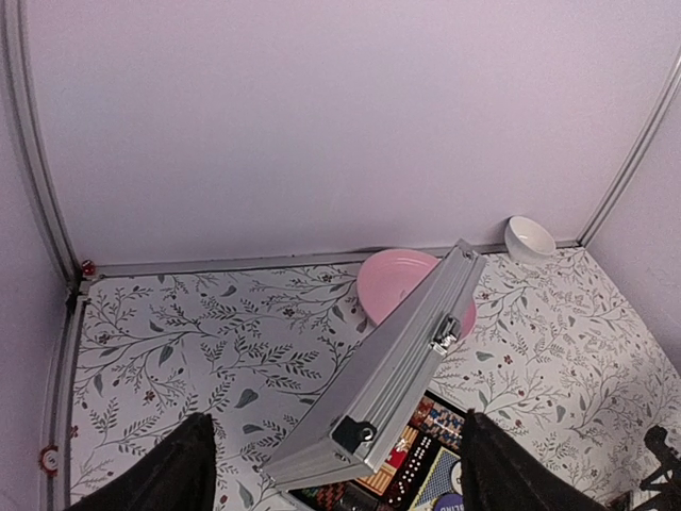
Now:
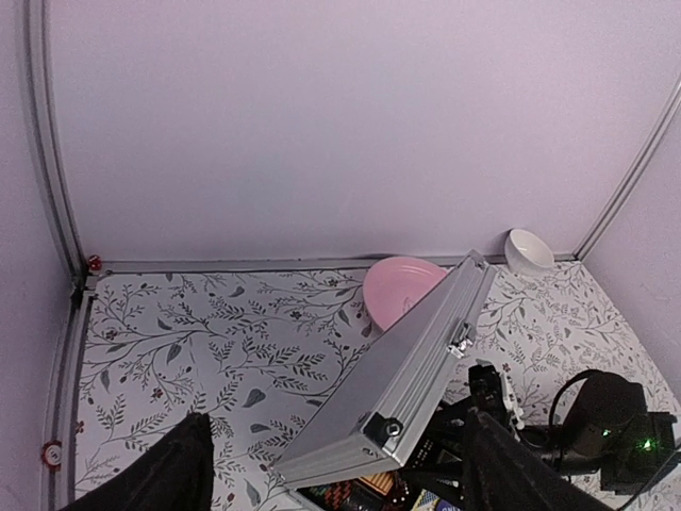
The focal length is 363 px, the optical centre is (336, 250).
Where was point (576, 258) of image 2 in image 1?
[579, 244]
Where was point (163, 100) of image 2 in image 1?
[143, 102]
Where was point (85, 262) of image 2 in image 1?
[78, 267]
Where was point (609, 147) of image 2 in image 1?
[608, 129]
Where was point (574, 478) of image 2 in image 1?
[580, 473]
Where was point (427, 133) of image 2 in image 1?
[416, 121]
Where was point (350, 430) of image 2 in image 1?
[322, 434]
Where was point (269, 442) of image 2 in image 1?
[262, 442]
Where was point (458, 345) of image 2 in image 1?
[441, 341]
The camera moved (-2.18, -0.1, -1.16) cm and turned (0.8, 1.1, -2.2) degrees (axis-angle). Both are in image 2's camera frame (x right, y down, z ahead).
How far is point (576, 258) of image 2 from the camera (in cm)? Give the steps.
In image 1: (579, 244)
Lens distortion: too large to triangulate
Depth by eye ≈ 89.6 cm
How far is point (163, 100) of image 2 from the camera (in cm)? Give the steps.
In image 1: (143, 102)
Lens distortion: too large to triangulate
Depth by eye ≈ 37.0 cm
